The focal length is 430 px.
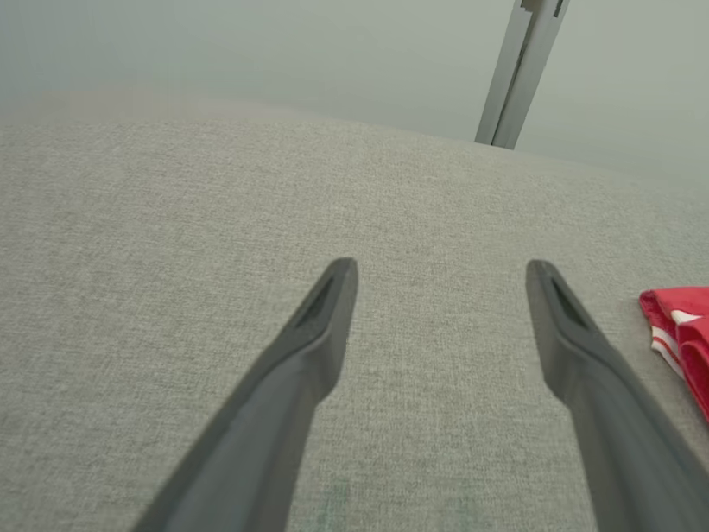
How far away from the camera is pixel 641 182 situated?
1.274ft

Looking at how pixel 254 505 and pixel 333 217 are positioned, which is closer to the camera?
pixel 254 505

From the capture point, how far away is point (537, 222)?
0.293m

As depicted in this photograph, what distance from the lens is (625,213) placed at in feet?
1.055

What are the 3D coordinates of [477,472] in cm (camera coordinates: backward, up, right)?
(-16.5, -8.3, 4.9)

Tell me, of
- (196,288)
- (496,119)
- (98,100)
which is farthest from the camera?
(496,119)

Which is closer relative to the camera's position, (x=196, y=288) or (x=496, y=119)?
(x=196, y=288)

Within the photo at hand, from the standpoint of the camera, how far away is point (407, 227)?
27.2 cm

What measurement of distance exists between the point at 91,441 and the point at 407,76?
0.627 metres

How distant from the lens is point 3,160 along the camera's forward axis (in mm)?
296

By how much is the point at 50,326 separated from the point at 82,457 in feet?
0.215

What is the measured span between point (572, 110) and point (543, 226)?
19.44 inches

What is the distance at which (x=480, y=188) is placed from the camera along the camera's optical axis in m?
0.324

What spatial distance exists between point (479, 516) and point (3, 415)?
7.08 inches

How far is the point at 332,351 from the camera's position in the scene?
0.085 m

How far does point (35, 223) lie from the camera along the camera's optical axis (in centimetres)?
24.9

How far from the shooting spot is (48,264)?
0.745ft

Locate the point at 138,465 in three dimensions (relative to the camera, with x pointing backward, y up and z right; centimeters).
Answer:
(-16.3, -7.1, -7.5)

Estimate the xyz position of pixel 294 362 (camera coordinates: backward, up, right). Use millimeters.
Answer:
(-78, -17, -10)

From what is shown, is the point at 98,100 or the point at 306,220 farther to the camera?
the point at 98,100

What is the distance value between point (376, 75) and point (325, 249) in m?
0.497

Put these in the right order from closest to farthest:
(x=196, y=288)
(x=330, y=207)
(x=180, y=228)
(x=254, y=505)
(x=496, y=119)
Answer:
1. (x=254, y=505)
2. (x=196, y=288)
3. (x=180, y=228)
4. (x=330, y=207)
5. (x=496, y=119)

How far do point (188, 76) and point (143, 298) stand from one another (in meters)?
0.578
